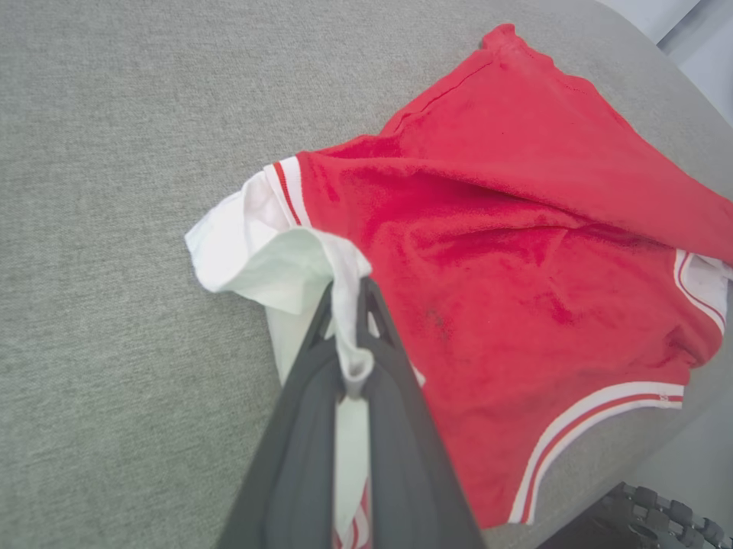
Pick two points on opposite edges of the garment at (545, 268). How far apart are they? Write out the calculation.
Real span ≈ 24.0 cm
Edge pixels: (429, 89), (636, 407)
Span in pixels = √((636 - 429)² + (407 - 89)²) = 379 px
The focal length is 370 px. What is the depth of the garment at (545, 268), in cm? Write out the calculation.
Depth = focal length × real span / span in pixels = 370 × 24.0 / 379 = 23.4 cm
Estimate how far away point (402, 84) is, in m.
0.258
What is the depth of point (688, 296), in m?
0.257
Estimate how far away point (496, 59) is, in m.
0.301
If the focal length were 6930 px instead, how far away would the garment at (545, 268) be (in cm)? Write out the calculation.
Depth = focal length × real span / span in pixels = 6930 × 24.0 / 379 = 438.8 cm
